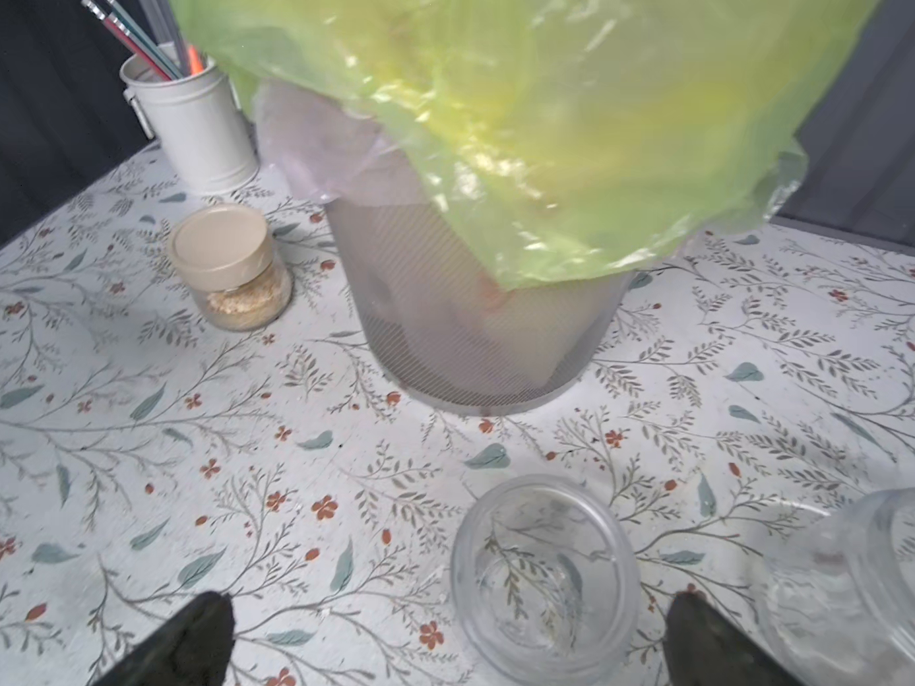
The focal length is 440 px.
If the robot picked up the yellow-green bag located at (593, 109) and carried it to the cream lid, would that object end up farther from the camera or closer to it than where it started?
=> Farther
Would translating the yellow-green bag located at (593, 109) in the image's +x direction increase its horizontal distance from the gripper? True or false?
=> True
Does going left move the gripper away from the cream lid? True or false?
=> False
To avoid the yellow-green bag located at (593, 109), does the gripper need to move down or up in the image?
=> Down
